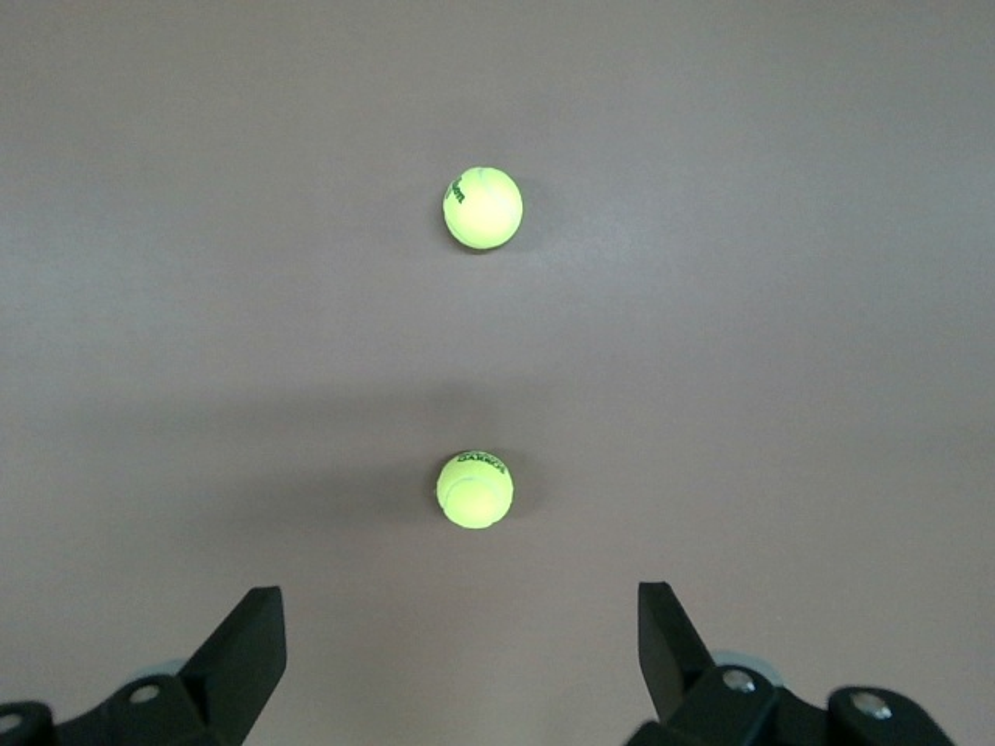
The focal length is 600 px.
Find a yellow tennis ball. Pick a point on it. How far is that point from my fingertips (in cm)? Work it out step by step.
Where the fingertips would meet: at (461, 594), depth ≈ 16.4 cm
Yellow tennis ball: at (482, 202), depth ≈ 48.6 cm
Forward = object depth - fingertip depth = 48.6 - 16.4 = 32.2 cm
Right of the fingertips ≈ -0.4 cm
Down from the fingertips ≈ -19.9 cm
Straight-line distance = sqrt(forward^2 + right^2 + down^2) = sqrt(32.2^2 + (-0.4)^2 + (-19.9)^2) = 37.9 cm
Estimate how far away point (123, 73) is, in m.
0.523
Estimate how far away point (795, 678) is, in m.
0.604
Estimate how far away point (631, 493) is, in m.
0.578
